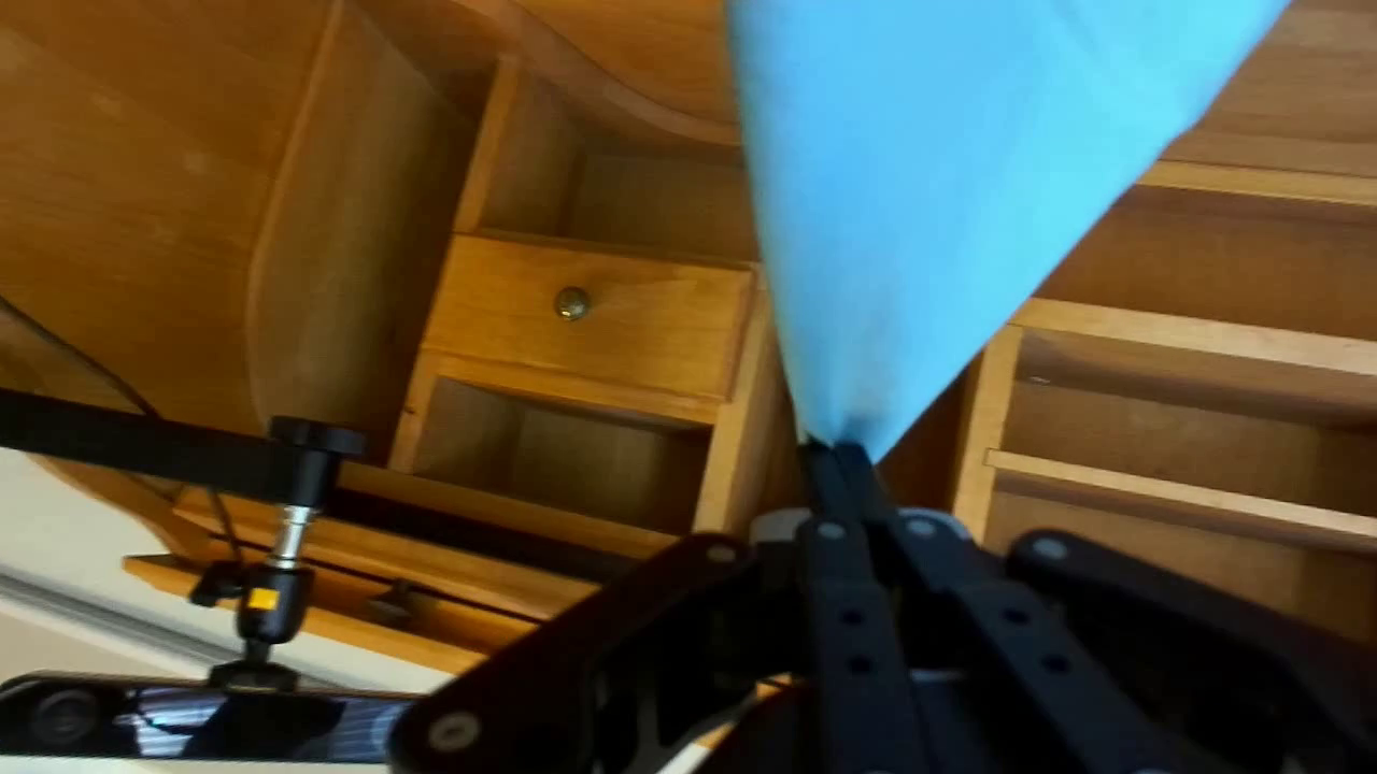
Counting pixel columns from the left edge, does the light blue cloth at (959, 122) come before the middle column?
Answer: no
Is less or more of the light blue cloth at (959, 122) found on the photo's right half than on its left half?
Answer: more
